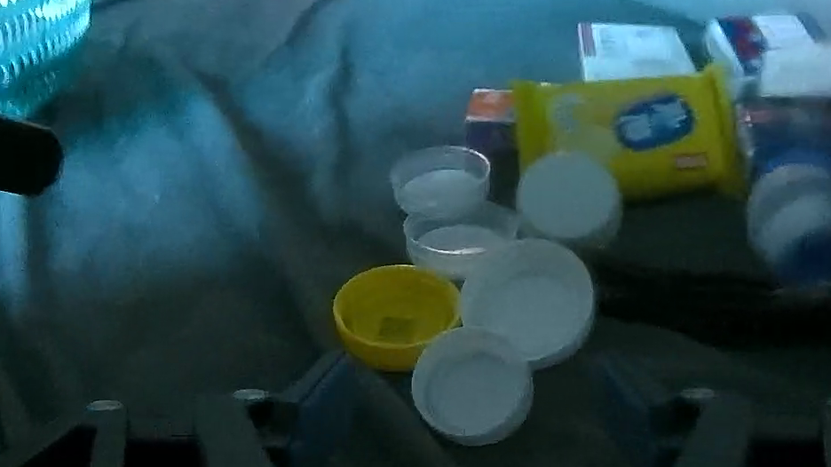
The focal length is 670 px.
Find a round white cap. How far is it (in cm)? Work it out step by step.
Location: (470, 379)
Endpoints: (419, 360), (527, 414)
Apparent span = sqrt((527 - 419)^2 + (414 - 360)^2) = 121 px
Actual span ≈ 3.3 cm
Depth = focal length * actual span / apparent span = 670 * 3.3 / 121 = 18.3 cm
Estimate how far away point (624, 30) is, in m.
0.380
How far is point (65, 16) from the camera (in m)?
0.332
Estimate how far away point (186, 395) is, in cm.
18.8
